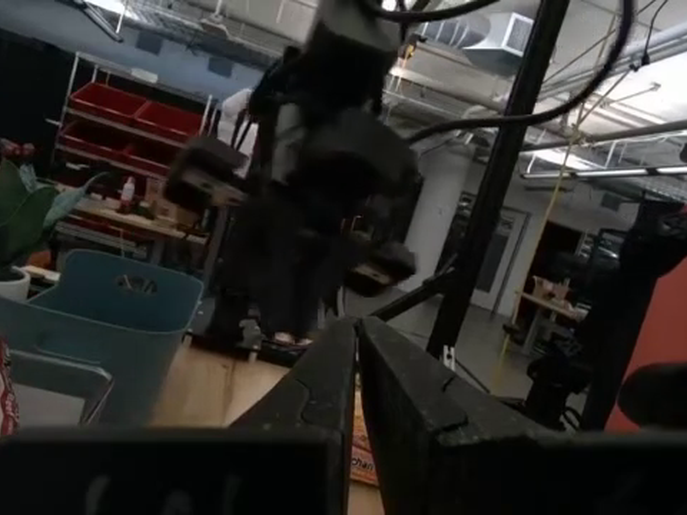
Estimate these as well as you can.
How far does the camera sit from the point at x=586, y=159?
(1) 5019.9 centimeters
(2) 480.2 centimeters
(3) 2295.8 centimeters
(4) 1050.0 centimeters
2
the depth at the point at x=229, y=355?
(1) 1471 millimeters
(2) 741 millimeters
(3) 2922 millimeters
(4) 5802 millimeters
2
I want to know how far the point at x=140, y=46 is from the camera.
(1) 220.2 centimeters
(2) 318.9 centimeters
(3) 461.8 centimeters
3
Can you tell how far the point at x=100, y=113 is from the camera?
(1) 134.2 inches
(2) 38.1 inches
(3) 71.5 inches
1
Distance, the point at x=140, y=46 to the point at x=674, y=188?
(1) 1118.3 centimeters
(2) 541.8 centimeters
2
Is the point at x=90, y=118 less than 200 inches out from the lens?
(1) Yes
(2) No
1
